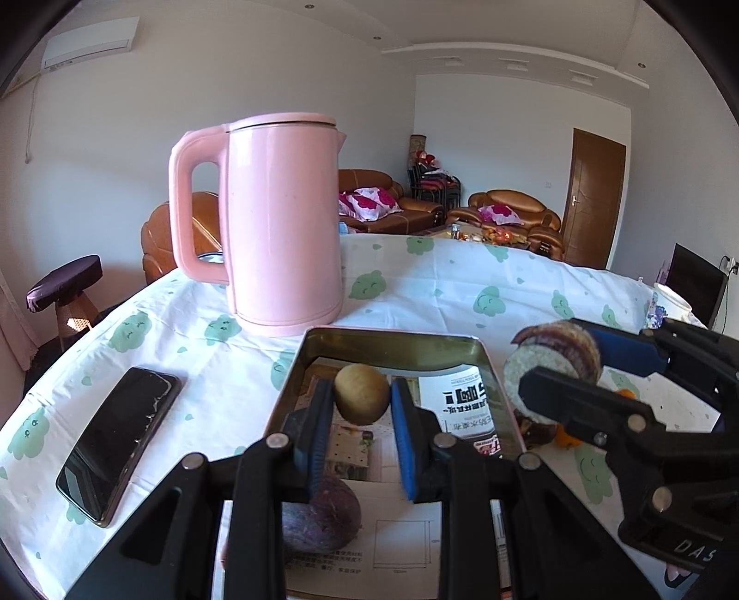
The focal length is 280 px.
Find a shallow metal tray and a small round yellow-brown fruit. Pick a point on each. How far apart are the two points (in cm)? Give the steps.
Shallow metal tray: at (393, 342), depth ~ 23.8 cm
Small round yellow-brown fruit: at (362, 393), depth ~ 11.1 cm
Difference across the image ~ 2.8 cm
Depth difference = 23.8 - 11.1 = 12.7 cm
Total distance = sqrt(difference across the image**2 + depth difference**2) = sqrt(2.8**2 + 12.7**2) = 13.0 cm
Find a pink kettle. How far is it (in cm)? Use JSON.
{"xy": [281, 222], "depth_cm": 25.1}
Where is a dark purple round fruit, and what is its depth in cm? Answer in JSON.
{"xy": [323, 517], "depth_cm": 10.0}
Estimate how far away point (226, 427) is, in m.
0.187
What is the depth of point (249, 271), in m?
0.270
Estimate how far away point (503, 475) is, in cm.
6.4
